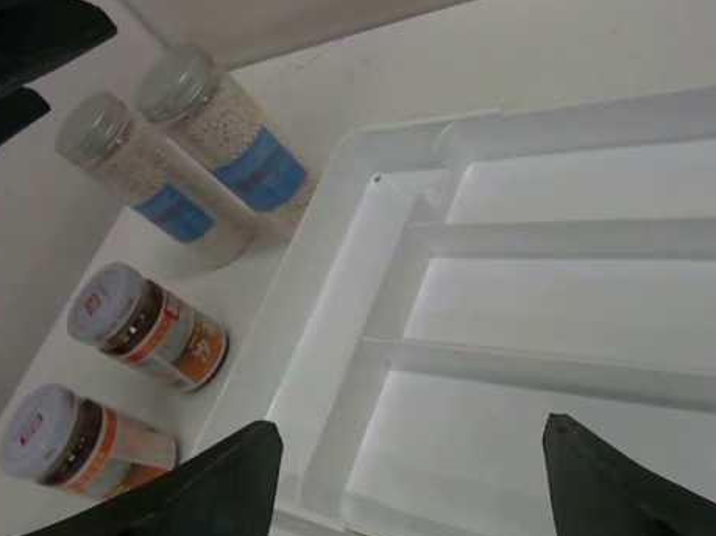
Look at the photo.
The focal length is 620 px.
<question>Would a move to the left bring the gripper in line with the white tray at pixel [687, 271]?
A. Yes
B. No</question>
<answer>B</answer>
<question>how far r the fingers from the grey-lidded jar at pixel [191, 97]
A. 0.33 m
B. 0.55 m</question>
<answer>A</answer>
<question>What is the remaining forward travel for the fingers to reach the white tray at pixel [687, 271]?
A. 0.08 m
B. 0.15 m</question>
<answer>B</answer>
